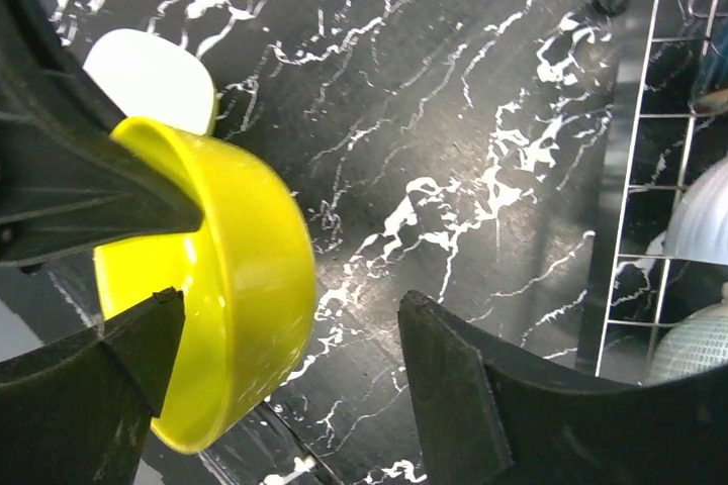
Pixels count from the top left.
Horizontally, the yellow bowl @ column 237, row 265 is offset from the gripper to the left.
